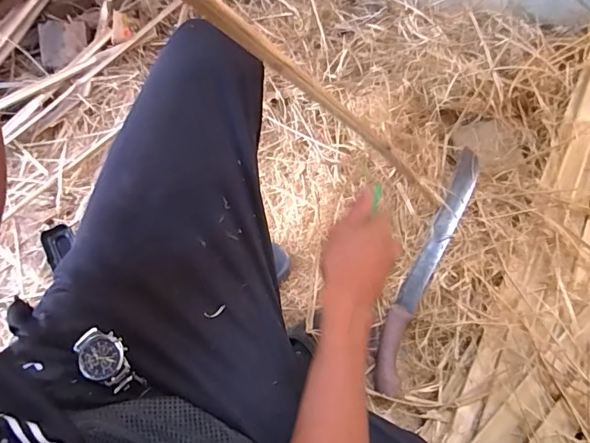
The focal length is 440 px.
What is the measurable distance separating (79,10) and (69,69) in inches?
7.08

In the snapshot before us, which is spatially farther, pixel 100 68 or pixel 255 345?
pixel 100 68

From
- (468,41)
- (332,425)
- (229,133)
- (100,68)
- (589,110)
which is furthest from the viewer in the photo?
(100,68)

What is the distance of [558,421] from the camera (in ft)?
1.927

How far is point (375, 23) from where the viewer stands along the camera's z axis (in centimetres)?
88.6

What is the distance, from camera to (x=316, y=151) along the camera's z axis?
82.9 cm

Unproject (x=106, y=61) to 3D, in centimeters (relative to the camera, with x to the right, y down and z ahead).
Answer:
(-39.8, -33.7, 93.4)

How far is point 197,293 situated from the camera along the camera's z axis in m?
0.395

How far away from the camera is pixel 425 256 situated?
710 mm

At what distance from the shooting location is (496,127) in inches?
30.55

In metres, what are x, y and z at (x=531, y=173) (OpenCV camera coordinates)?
(0.380, -0.077, 0.711)

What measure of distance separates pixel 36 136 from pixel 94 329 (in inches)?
26.37

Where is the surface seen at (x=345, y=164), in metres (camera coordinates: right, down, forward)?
(0.090, -0.101, 0.790)

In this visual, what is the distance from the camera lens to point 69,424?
0.322 meters

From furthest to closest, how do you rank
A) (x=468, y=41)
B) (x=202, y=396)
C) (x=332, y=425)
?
1. (x=468, y=41)
2. (x=202, y=396)
3. (x=332, y=425)

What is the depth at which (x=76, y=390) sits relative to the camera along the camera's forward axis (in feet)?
1.202

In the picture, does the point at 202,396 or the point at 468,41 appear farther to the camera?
the point at 468,41

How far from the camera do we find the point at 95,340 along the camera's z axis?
1.278 ft

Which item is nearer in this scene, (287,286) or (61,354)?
(61,354)

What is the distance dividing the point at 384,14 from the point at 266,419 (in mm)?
800

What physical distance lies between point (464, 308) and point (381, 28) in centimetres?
55.5

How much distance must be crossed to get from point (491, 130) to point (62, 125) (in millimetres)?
837

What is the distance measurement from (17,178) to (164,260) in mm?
637
